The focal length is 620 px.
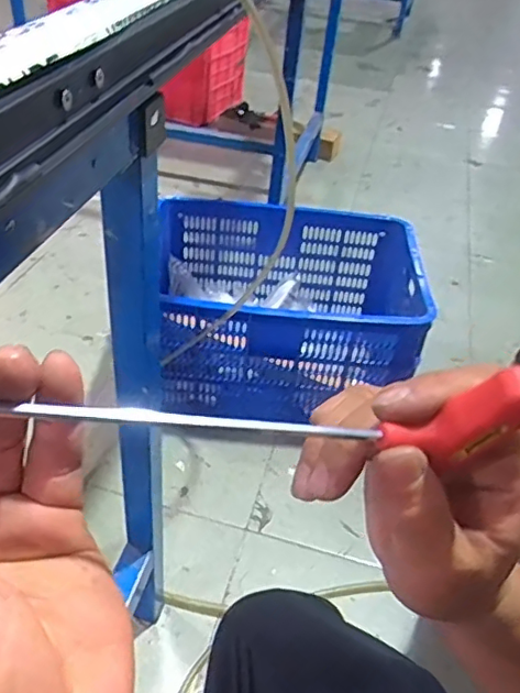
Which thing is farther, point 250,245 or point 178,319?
point 250,245

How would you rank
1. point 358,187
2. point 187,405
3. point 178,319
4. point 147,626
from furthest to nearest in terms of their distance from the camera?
point 358,187, point 187,405, point 178,319, point 147,626

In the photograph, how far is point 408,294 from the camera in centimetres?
135.1

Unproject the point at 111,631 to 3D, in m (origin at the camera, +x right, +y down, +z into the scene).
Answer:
(-0.049, 0.094, 0.202)

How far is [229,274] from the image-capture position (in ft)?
5.08

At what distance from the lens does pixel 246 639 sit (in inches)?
26.28

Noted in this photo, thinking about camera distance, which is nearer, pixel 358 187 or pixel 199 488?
pixel 199 488

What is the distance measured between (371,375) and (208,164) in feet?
4.67

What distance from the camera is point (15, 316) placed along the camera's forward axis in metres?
1.57

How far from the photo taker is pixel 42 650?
170mm

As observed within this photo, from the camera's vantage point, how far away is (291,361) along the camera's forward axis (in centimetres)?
124.0

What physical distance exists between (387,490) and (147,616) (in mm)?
850

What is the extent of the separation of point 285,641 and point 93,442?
708mm

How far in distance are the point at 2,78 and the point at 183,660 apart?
0.88m

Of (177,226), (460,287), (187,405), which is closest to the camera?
(187,405)

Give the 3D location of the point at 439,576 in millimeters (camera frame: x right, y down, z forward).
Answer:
(70, 91, 245)

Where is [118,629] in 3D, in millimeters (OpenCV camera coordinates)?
(-47, 95, 204)

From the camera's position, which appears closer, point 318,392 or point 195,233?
point 318,392

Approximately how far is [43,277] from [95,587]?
1.58 m

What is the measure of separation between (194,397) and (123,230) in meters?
0.78

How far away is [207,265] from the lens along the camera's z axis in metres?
1.55

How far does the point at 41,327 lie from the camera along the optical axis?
4.992 ft

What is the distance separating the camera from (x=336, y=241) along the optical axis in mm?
1504
